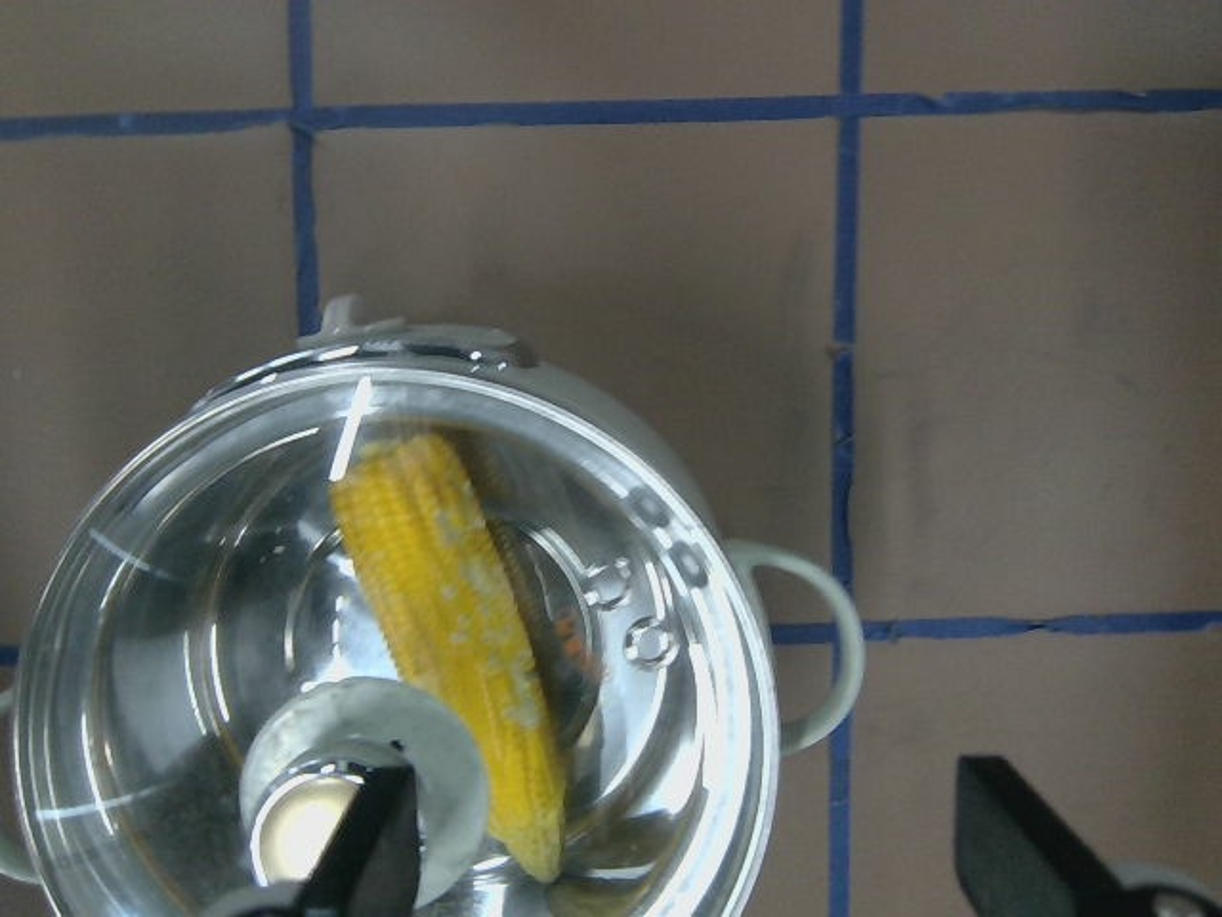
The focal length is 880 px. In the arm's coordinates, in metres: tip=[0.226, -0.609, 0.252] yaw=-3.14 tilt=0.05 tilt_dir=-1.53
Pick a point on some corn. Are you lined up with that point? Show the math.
Corn: pixel (449, 614)
Going straight down, the gripper lands at: (647, 578)
Offset right in the picture ≈ -0.072 m
Offset up in the picture ≈ -0.003 m
Picture right, in the arm's axes = (cos(yaw), sin(yaw)) = (cos(-3.14), sin(-3.14)) = (-1.000, -0.002)
Picture up, in the arm's axes = (-sin(yaw), cos(yaw)) = (0.002, -1.000)
Move = offset right × picture right + offset up × picture up = -0.072 × (-1.000, -0.002) + (-0.003) × (0.002, -1.000) = (0.072, 0.003) m
Target = tip + move = (0.226, -0.609) + (0.072, 0.003) = (0.298, -0.606) m
Distance to move = √(0.072² + 0.003²) = 0.072 m
Lined up (within 0.02 m)? 0.072 ≥ 0.02, so no
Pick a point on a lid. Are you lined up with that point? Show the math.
Lid: pixel (191, 652)
Going straight down, the gripper lands at: (647, 578)
Offset right in the picture ≈ -0.174 m
Offset up in the picture ≈ -0.020 m
Picture right, in the arm's axes = (cos(yaw), sin(yaw)) = (cos(-3.14), sin(-3.14)) = (-1.000, -0.002)
Picture up, in the arm's axes = (-sin(yaw), cos(yaw)) = (0.002, -1.000)
Move = offset right × picture right + offset up × picture up = -0.174 × (-1.000, -0.002) + (-0.020) × (0.002, -1.000) = (0.174, 0.020) m
Target = tip + move = (0.226, -0.609) + (0.174, 0.020) = (0.400, -0.589) m
Distance to move = √(0.174² + 0.020²) = 0.175 m
Lined up (within 0.02 m)? 0.175 ≥ 0.02, so no
